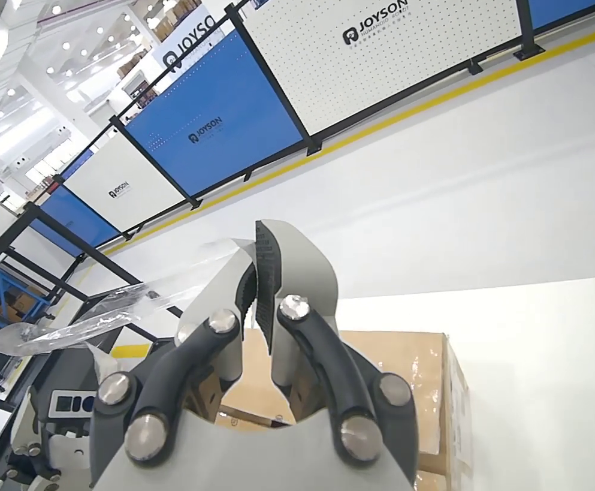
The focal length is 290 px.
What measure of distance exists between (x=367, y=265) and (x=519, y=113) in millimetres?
1133

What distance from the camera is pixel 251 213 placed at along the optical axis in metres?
2.32

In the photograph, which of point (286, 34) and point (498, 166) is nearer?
point (498, 166)

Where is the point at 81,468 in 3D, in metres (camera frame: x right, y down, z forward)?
(-0.191, 0.199, 0.237)

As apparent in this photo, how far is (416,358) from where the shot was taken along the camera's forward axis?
0.30m

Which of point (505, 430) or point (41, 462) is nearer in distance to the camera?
point (41, 462)

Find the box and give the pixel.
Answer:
(390, 367)

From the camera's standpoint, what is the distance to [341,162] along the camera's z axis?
209.9 cm

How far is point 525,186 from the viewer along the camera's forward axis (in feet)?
4.03

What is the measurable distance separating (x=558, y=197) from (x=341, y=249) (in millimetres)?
900

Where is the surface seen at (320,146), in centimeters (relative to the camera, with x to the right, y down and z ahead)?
(17.6, -80.1, 244.9)

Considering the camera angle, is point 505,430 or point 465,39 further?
point 465,39

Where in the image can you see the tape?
[91,319]

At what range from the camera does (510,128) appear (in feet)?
4.82

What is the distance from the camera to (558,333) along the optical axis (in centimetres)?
39.4

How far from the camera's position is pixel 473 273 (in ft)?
3.68

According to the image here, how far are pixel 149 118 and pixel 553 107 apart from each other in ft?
9.28

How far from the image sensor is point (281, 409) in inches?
12.77

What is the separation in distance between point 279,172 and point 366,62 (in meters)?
1.09
